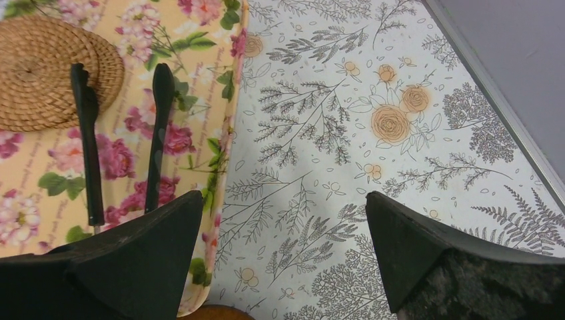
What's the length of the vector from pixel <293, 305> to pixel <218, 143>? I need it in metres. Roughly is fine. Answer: roughly 0.15m
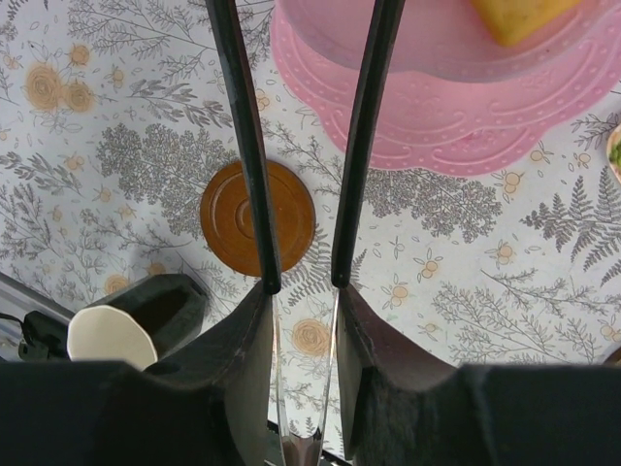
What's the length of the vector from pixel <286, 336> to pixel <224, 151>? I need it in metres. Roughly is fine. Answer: roughly 0.19m
